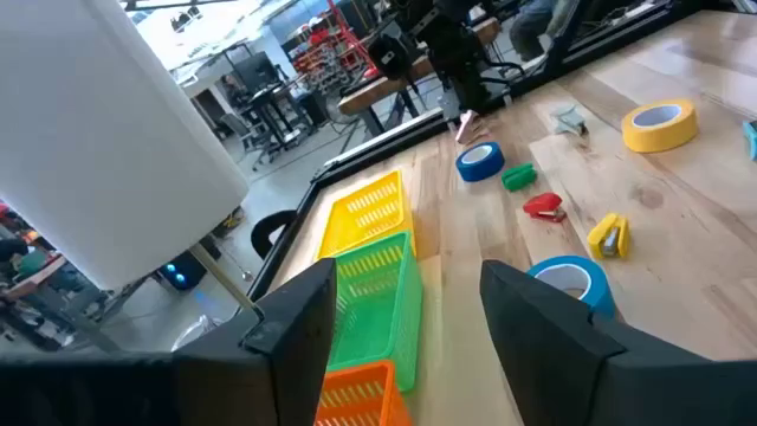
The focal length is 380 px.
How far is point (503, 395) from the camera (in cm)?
25.6
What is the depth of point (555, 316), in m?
0.071
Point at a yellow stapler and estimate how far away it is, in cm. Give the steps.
Location: (608, 237)
Edge pixels: (606, 216), (610, 256)
Span in pixels = sqrt((610 - 606)**2 + (256 - 216)**2) = 40 px
True span ~ 3.4 cm
Distance from the camera = focal length * true span / span in pixels = 380 * 3.4 / 40 = 32.3 cm
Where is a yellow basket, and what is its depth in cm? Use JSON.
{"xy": [371, 213], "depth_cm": 54.9}
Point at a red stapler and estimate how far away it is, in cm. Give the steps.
Location: (542, 206)
Edge pixels: (523, 207), (560, 207)
Span in pixels = 560 - 523 = 37 px
True span ~ 3.5 cm
Distance from the camera = focal length * true span / span in pixels = 380 * 3.5 / 37 = 35.9 cm
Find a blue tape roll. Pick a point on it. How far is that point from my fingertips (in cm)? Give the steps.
Where the fingertips would meet: at (417, 283), depth ~ 11.0 cm
Blue tape roll: at (479, 163), depth ~ 49.9 cm
Forward = object depth - fingertip depth = 49.9 - 11.0 = 38.9 cm
Right of the fingertips ~ 11.8 cm
Down from the fingertips ~ -8.8 cm
Straight-line distance = sqrt(forward**2 + right**2 + down**2) = sqrt(38.9**2 + 11.8**2 + (-8.8)**2) = 41.6 cm
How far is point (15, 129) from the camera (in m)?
0.246
